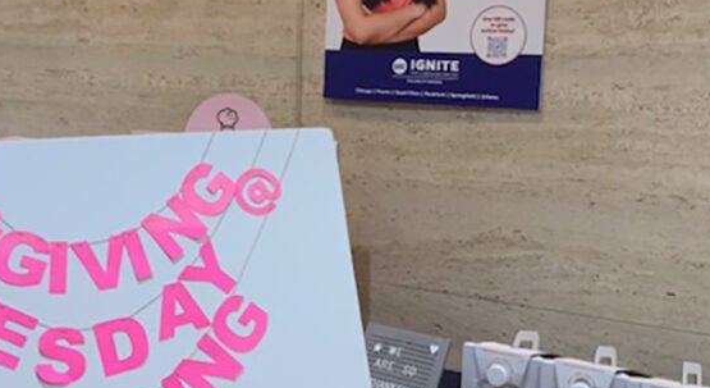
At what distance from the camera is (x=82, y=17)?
3.20 metres

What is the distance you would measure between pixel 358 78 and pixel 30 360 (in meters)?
1.51

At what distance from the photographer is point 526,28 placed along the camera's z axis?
2517 millimetres

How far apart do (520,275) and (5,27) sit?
1948 mm

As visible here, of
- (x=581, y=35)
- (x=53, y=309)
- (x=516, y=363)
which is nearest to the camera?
(x=53, y=309)

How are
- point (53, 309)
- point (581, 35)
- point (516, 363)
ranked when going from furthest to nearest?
point (581, 35) > point (516, 363) > point (53, 309)

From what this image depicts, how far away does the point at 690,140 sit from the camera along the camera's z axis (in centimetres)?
238

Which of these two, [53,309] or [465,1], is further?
[465,1]

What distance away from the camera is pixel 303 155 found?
5.81 ft

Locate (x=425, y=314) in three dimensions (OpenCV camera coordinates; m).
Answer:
(0.19, 0.33, 2.77)

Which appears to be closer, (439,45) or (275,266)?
(275,266)

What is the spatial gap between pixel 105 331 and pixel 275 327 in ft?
0.90

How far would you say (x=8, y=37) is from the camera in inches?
132

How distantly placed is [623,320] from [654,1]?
772 millimetres

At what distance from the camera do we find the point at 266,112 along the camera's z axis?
2905 mm

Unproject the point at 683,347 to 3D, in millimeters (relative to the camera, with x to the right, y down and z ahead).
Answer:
(781, 366, 2436)

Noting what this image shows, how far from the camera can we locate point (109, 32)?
315 cm

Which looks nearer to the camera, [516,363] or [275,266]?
[275,266]

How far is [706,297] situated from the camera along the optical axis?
7.87ft

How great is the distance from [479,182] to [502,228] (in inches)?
5.3

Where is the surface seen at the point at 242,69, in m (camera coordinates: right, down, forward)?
(-0.33, -0.37, 2.94)

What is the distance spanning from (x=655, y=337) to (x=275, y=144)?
120 centimetres

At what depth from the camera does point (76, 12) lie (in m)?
3.21
